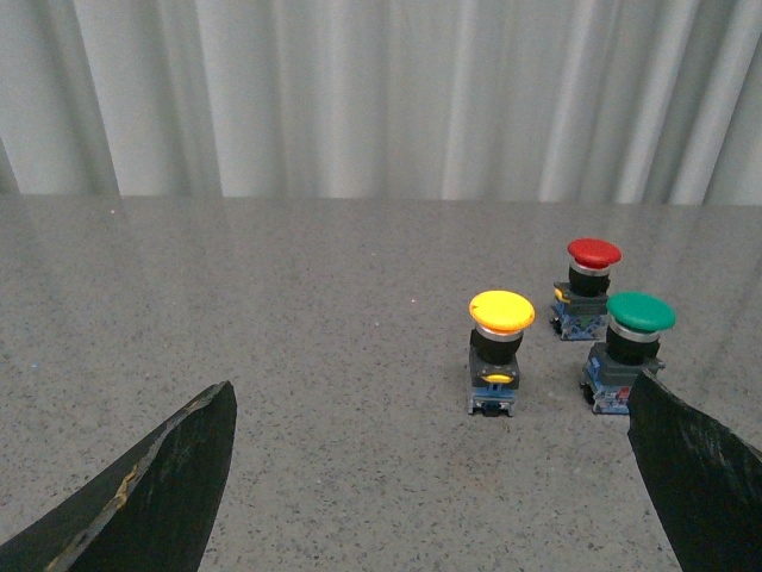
Sideways adjustment for the yellow button at column 498, row 310? No need to be exact.
Right: 6 cm.
Camera-to-yellow button at column 498, row 310 range? No need to be exact.
Approximately 28 cm.
How far do the arm's fingertips sit from the red button at column 593, row 253? No need to be exact.
Approximately 29 cm.
